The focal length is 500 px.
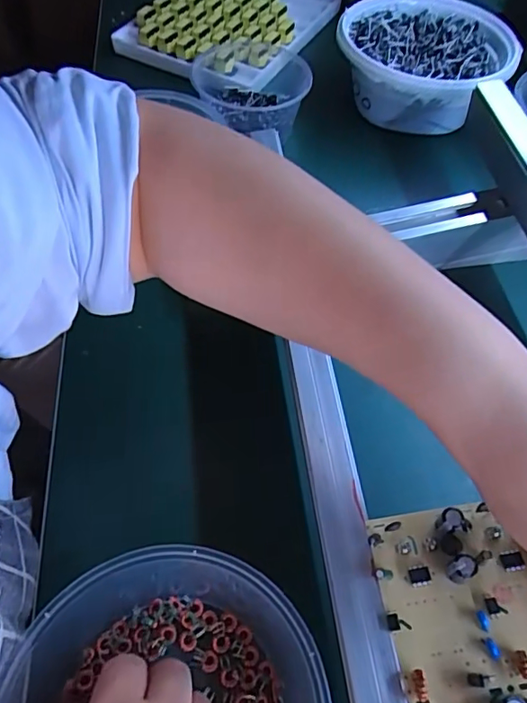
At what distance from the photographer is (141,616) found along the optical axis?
0.904 feet

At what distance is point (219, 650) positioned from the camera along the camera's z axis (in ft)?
0.888

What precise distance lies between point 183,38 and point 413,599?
0.616 metres

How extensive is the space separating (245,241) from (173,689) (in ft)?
0.646

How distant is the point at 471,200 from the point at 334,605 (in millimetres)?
330

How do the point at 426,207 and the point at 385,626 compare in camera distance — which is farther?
the point at 426,207

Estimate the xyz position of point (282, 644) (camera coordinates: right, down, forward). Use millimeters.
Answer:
(10, 158, 273)

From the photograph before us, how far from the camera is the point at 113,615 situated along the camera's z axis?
0.272 metres

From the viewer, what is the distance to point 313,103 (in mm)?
591

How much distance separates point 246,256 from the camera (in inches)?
8.27

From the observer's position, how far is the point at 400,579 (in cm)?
23.4

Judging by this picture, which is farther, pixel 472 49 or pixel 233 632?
pixel 472 49

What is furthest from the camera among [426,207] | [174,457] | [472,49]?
[472,49]

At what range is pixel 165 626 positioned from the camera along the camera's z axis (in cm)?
27.5

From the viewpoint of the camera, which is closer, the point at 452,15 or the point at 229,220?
the point at 229,220

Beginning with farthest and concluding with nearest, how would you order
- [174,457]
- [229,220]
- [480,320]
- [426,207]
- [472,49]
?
[472,49], [174,457], [426,207], [229,220], [480,320]

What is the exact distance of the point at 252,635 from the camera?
27.6cm

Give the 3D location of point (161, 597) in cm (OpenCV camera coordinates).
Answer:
(-5.6, 13.5, 28.0)

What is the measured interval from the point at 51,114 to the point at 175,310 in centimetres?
21.7

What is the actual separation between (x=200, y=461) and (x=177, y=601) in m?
0.228

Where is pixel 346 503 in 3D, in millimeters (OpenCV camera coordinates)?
(42, 77, 255)

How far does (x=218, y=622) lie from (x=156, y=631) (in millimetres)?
34

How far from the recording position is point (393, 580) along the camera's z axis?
234 mm
